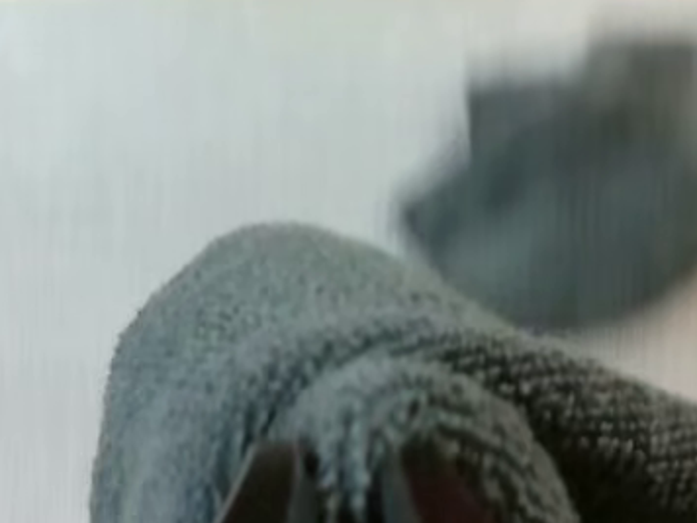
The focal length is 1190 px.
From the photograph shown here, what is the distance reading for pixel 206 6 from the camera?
0.617 m

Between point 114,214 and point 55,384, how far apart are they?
89 millimetres

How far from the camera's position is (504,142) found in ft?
1.639

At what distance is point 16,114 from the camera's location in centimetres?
62.1

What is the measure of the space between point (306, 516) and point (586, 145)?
1.264 feet

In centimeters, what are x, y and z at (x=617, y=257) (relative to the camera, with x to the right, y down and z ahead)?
(10.8, -0.2, 48.6)

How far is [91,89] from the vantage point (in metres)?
0.615

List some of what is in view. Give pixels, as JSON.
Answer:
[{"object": "held towel", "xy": [269, 353]}]

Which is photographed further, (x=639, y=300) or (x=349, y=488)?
(x=639, y=300)

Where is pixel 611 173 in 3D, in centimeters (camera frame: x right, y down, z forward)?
(10.4, -3.5, 47.9)

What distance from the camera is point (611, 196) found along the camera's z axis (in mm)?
481

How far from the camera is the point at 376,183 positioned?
55.1 cm

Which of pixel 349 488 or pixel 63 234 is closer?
pixel 349 488

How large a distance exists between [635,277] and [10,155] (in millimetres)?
322

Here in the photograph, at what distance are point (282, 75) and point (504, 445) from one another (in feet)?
1.570

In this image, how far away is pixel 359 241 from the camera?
533mm

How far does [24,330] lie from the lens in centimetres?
56.7

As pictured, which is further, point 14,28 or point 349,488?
point 14,28
